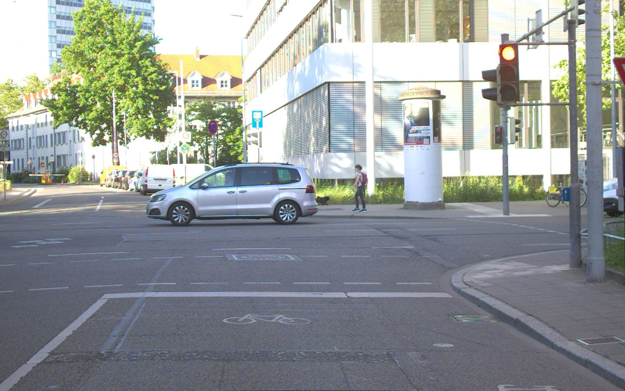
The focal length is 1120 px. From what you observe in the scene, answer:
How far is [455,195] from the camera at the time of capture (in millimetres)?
43020

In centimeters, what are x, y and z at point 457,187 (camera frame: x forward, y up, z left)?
(4379, 16, -576)

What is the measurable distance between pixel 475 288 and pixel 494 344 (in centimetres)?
423

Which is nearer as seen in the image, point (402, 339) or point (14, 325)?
point (402, 339)

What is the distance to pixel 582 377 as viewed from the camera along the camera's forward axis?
865 centimetres

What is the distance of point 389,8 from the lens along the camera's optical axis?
179 ft

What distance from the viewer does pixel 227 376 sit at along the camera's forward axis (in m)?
8.48

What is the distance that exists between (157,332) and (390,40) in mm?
40145

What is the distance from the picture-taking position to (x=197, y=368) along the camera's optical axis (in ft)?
28.8

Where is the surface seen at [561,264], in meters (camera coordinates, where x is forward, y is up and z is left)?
(17.15, -1.11, -3.85)

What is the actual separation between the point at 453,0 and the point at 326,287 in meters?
42.0

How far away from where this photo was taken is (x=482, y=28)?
5025 centimetres

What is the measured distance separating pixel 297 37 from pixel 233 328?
181ft

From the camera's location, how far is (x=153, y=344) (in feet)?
32.4

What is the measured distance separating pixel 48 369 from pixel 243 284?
6.26 meters

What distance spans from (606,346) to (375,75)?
40.2m

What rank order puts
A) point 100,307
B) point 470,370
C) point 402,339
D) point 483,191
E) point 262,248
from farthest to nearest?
point 483,191 → point 262,248 → point 100,307 → point 402,339 → point 470,370

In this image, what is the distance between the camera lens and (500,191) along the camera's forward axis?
42.7m

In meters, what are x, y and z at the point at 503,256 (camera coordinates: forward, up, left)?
(19.37, -1.12, -3.36)

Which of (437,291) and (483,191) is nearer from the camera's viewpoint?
(437,291)

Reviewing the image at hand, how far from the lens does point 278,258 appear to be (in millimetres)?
18688

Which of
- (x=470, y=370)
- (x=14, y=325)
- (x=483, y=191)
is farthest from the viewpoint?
(x=483, y=191)

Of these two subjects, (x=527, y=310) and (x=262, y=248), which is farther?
(x=262, y=248)
